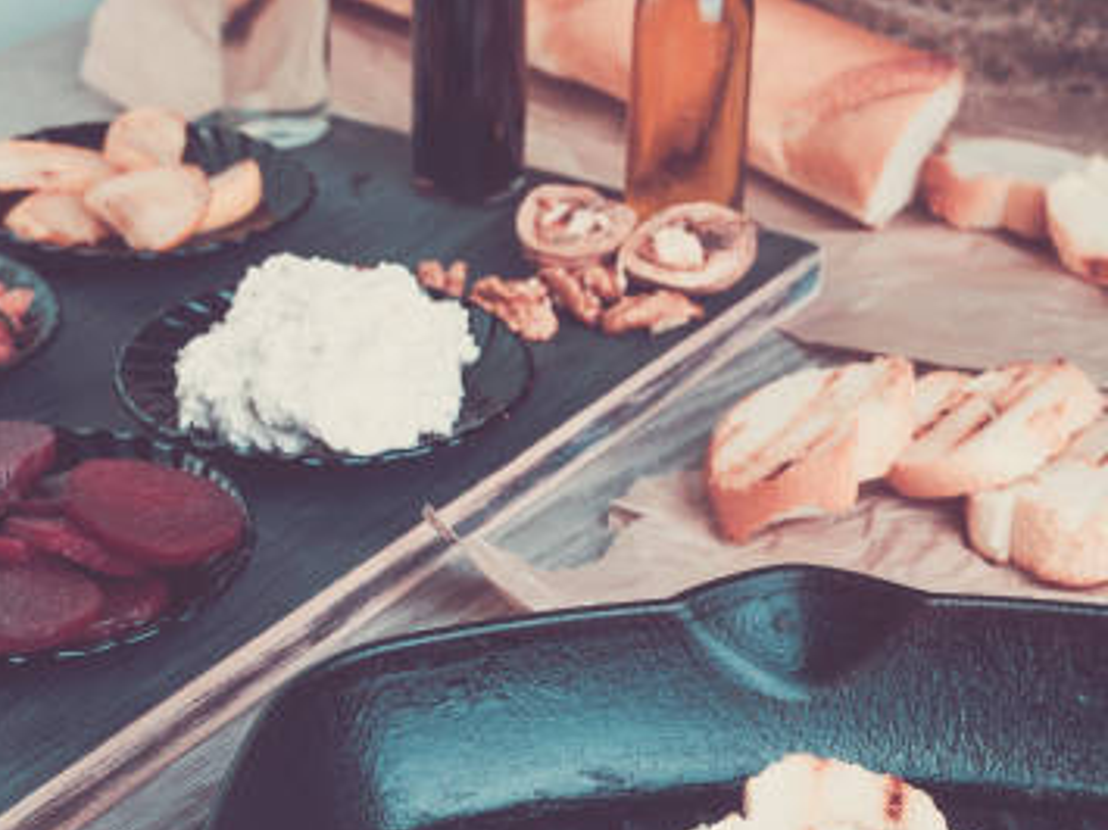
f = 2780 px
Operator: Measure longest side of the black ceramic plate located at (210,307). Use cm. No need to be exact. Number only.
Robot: 13
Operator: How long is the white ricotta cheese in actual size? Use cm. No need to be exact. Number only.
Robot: 9
